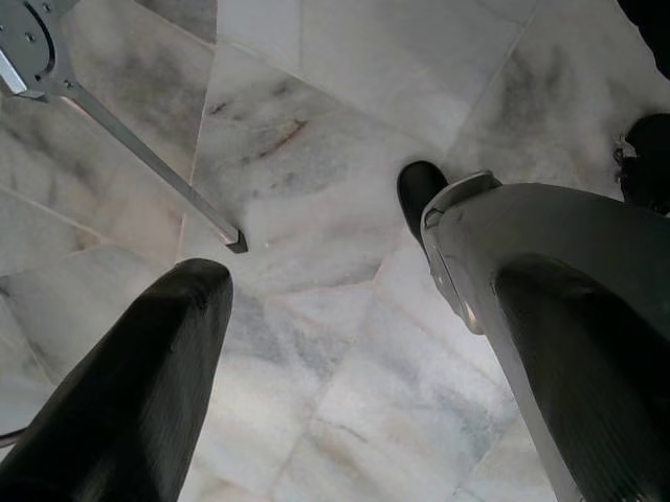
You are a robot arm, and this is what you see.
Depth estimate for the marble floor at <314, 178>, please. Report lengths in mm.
approx. 608 millimetres
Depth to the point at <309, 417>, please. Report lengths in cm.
approx. 69.9 centimetres
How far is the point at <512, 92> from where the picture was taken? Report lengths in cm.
approx. 55.3 centimetres
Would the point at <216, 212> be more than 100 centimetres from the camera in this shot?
no
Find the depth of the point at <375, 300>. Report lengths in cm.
approx. 63.8 centimetres
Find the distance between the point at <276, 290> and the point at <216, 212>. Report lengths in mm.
approx. 151 millimetres
